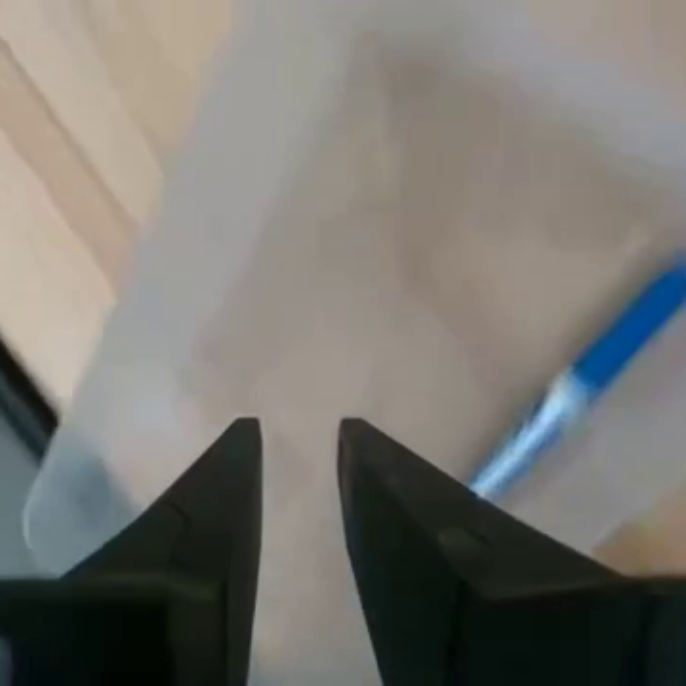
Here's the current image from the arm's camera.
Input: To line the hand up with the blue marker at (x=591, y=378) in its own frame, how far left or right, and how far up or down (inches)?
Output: right 3.7 inches, down 0.9 inches
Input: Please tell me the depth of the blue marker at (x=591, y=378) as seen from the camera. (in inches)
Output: 7.4 inches
